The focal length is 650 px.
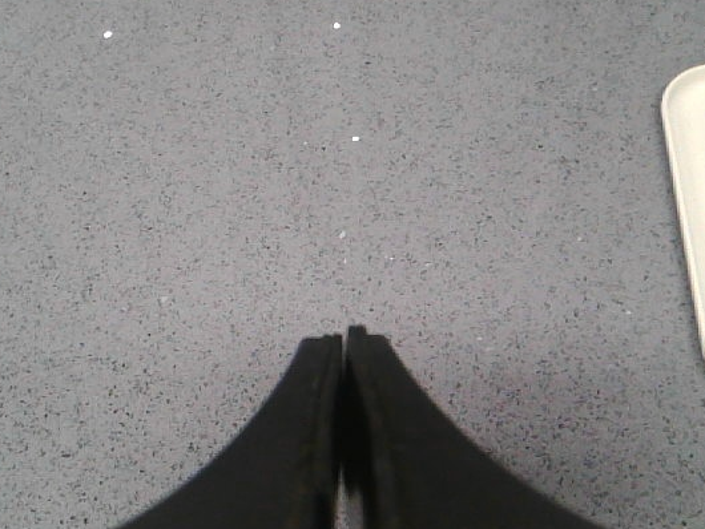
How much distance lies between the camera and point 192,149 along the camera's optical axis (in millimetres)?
460

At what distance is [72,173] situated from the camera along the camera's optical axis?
18.35 inches

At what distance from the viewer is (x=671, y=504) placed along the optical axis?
0.330 m

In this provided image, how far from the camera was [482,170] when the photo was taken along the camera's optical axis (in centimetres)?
42.2

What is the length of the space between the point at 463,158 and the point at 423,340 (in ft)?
0.417

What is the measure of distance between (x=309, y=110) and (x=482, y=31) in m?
0.139

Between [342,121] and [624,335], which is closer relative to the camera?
[624,335]

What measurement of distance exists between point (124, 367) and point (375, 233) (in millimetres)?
174

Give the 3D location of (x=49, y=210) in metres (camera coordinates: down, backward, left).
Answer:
(-0.038, -0.455, 0.212)

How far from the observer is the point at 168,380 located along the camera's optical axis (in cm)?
39.1

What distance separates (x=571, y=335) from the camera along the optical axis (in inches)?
14.58

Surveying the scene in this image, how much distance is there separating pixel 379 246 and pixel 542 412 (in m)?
0.134

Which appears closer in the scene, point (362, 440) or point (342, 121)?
point (362, 440)

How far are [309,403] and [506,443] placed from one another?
0.282 meters

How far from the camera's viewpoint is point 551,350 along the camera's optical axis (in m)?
0.368

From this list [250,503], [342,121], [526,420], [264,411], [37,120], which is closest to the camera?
[250,503]

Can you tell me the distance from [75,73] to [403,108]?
264 millimetres

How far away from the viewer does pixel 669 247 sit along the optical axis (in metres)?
0.383

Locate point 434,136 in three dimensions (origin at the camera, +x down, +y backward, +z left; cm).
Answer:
(-8.7, -43.8, -5.5)

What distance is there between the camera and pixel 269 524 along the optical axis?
0.217 feet

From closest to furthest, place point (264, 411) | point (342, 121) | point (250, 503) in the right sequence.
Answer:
1. point (250, 503)
2. point (264, 411)
3. point (342, 121)

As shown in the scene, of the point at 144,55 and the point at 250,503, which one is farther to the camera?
the point at 144,55

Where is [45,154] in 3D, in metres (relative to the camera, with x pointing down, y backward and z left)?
(-0.081, -0.476, 0.226)
